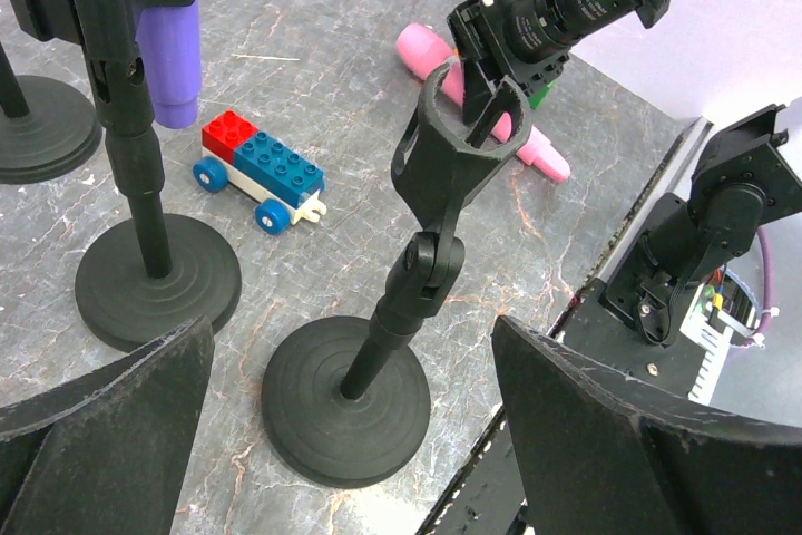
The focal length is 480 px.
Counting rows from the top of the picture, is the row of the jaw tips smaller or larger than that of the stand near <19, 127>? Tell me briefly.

The row number is larger for the jaw tips.

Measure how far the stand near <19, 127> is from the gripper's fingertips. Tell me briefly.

The stand near <19, 127> sits 36.0cm from the gripper's fingertips.

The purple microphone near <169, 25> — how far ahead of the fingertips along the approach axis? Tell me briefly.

To be level with the purple microphone near <169, 25>, the gripper must still advance 13.9cm.

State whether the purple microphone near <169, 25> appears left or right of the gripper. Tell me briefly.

Relative to the gripper, the purple microphone near <169, 25> is on the left.

